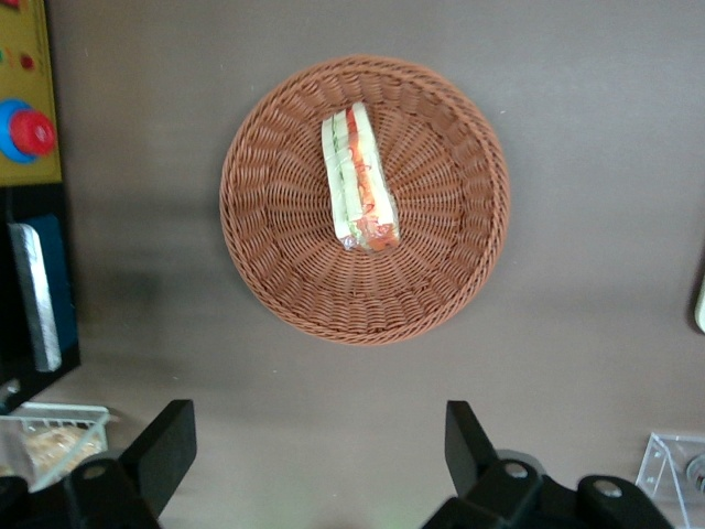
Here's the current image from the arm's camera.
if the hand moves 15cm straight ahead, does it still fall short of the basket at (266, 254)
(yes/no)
Yes.

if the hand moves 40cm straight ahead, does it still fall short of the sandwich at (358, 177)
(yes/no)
No.

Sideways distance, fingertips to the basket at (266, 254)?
It comes to 87mm to the left.

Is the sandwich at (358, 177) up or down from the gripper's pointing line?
It's up in the gripper's frame.

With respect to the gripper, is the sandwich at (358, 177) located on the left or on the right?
Right for the sandwich at (358, 177).

